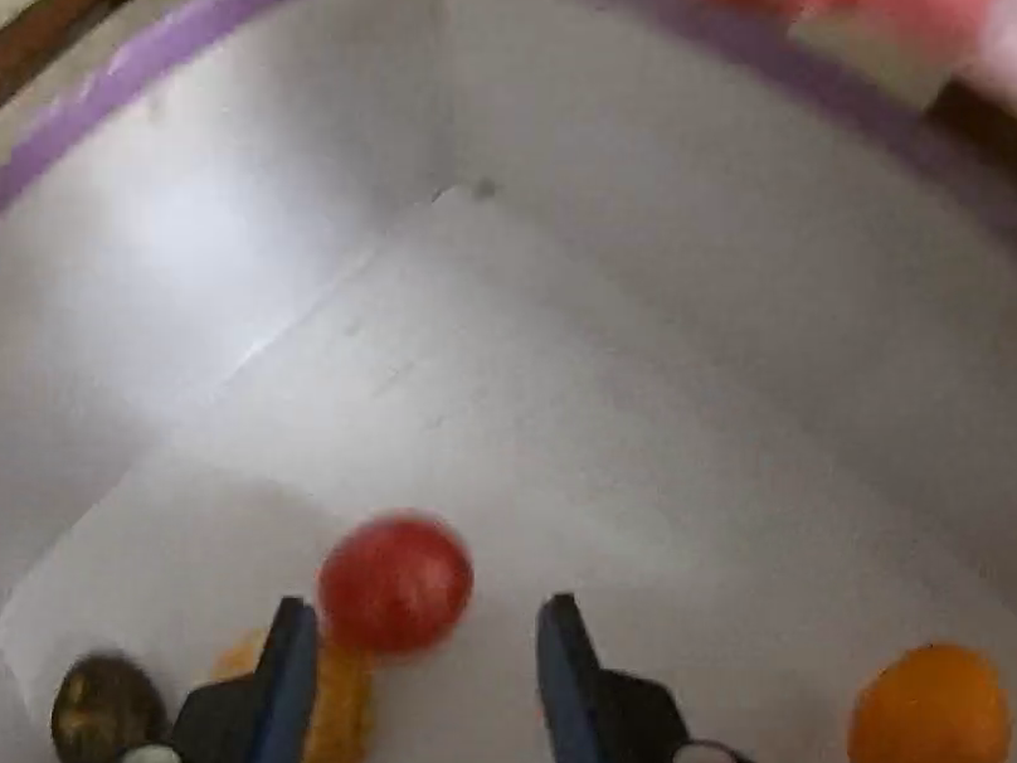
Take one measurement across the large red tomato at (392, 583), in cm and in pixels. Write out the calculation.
True size ≈ 3.7 cm
Endpoints: (319, 583), (472, 583)
Size in the image = 472 − 319 = 153 px
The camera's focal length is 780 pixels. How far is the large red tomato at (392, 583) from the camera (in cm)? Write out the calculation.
Depth = focal length × true size / size in the image = 780 × 3.7 / 153 = 18.9 cm
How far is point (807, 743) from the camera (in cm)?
18.1
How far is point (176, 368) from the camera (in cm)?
23.9
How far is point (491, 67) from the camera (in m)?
0.187
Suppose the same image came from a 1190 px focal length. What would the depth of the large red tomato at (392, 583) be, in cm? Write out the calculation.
Depth = focal length × true size / size in the image = 1190 × 3.7 / 153 = 28.8 cm
